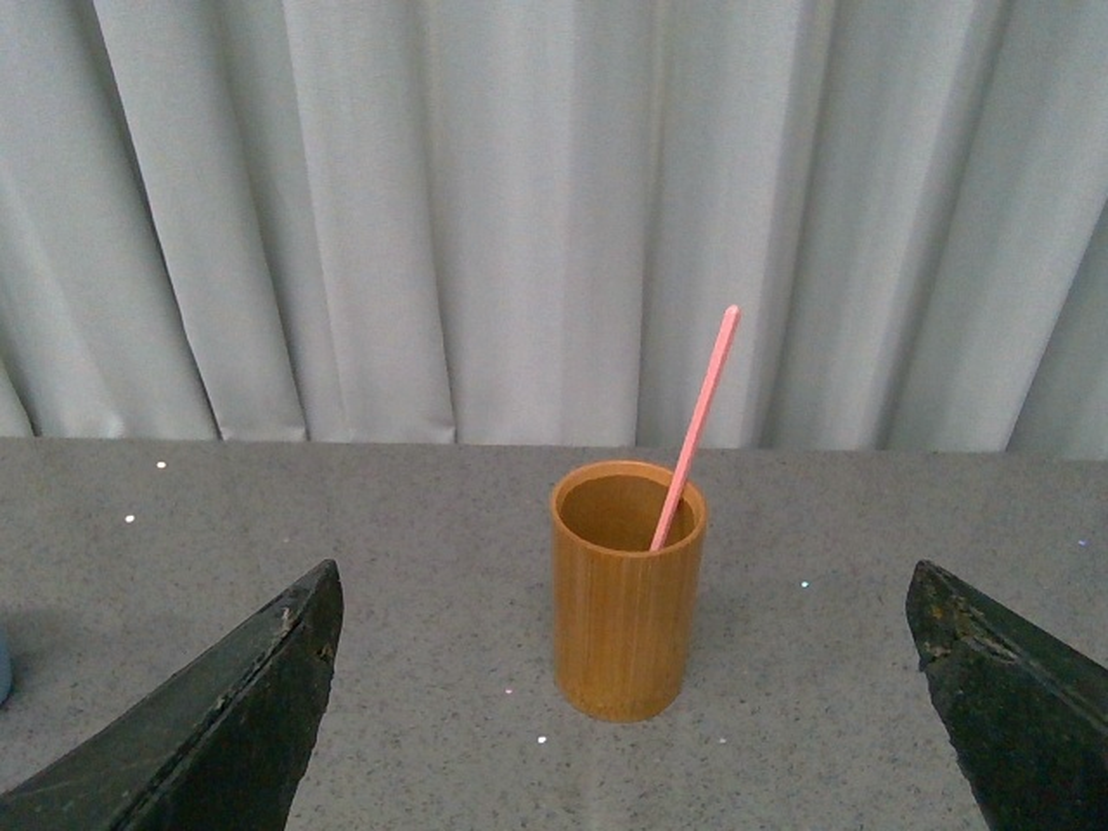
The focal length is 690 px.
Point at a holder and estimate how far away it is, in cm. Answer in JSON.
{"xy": [627, 589], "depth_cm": 34.3}
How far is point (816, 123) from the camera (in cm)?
54.7
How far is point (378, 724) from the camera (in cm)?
39.7
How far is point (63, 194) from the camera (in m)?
0.53
